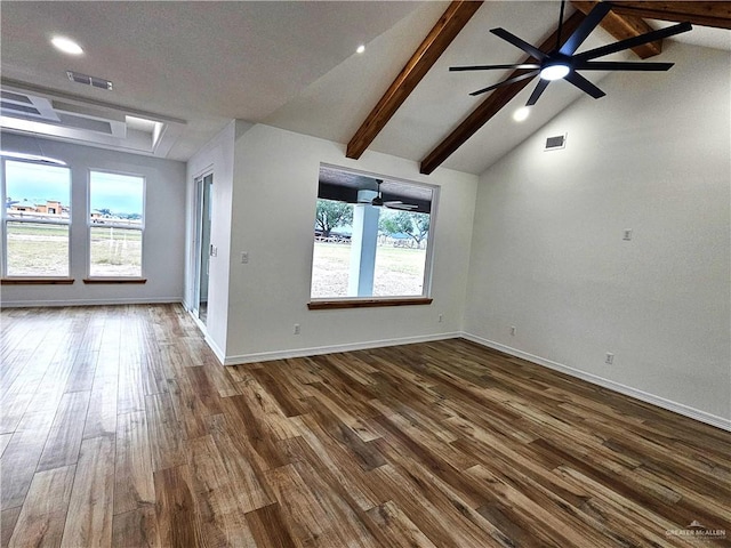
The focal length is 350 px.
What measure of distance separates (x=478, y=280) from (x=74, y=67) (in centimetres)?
517

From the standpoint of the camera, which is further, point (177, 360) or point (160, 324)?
point (160, 324)

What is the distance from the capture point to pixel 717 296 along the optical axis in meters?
3.27

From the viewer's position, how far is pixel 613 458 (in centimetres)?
260

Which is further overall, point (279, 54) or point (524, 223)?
point (524, 223)

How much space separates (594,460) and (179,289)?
674 centimetres

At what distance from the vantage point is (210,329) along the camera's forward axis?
14.3ft

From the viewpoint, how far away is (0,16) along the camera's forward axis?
198cm

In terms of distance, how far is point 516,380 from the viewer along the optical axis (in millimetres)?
3982

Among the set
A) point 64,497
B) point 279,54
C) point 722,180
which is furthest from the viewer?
point 722,180

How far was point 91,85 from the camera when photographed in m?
2.91

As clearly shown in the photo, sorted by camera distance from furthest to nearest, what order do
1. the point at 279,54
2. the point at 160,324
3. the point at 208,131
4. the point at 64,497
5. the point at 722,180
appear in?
the point at 160,324
the point at 208,131
the point at 722,180
the point at 279,54
the point at 64,497

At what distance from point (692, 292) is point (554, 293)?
1.34 metres

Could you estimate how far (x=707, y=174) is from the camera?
3.35m

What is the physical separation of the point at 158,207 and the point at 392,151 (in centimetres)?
447

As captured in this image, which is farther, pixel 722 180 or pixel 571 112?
pixel 571 112

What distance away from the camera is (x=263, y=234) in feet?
12.5

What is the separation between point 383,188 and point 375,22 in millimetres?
2945

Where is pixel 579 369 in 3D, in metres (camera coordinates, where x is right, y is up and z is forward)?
(2.63, -1.17, 4.24)

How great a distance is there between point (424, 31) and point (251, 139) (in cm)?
194

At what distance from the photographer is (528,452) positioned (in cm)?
258

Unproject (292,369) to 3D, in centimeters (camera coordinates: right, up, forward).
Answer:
(-80, -105, 380)

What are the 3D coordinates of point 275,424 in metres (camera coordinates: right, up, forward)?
(-0.69, -1.16, 2.67)
